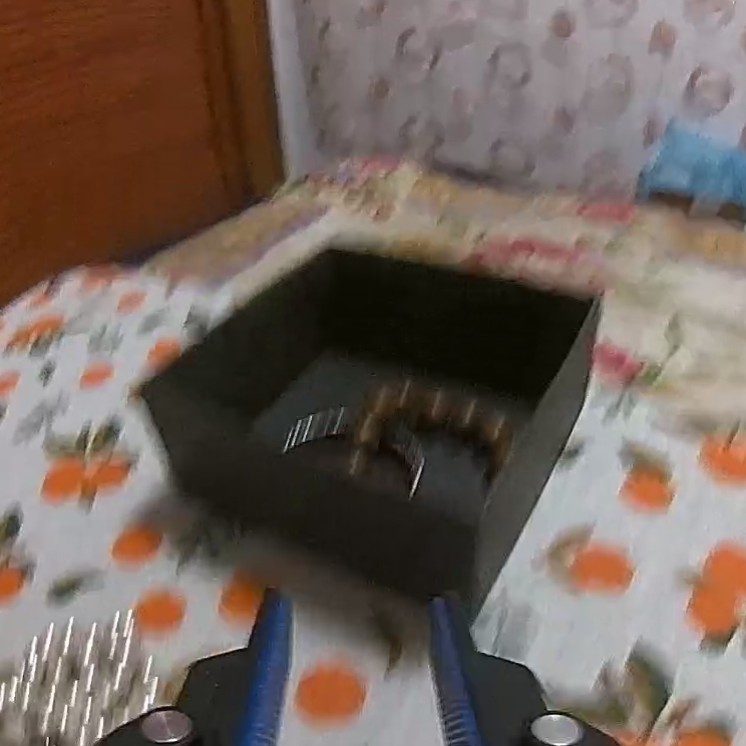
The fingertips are 2.2 in off the table.
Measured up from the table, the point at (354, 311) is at 0.9 in.
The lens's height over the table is 6.7 in.
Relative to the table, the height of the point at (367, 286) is 1.5 in.
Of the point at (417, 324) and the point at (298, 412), the point at (417, 324) is higher.
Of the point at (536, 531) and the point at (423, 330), the point at (423, 330) is higher.
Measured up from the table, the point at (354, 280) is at 1.6 in.
